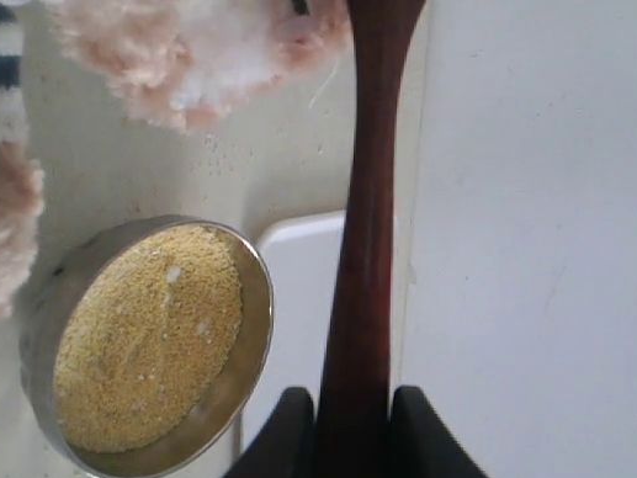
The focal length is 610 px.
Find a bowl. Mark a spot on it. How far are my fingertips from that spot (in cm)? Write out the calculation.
Where the fingertips would meet: pixel (352, 430), depth ≈ 12.0 cm
Bowl: pixel (49, 314), depth ≈ 26.0 cm
Forward = object depth − fingertip depth = 26.0 − 12.0 = 14.0 cm
Right of the fingertips ≈ -12.9 cm
Down from the fingertips ≈ -1.3 cm
Distance = √(forward² + right² + down²) = √(14.0² + (-12.9)² + (-1.3)²) = 19.1 cm
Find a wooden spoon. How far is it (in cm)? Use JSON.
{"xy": [350, 444], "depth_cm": 10.5}
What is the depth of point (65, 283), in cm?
26.7
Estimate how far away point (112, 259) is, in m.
0.265
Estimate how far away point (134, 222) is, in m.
0.295
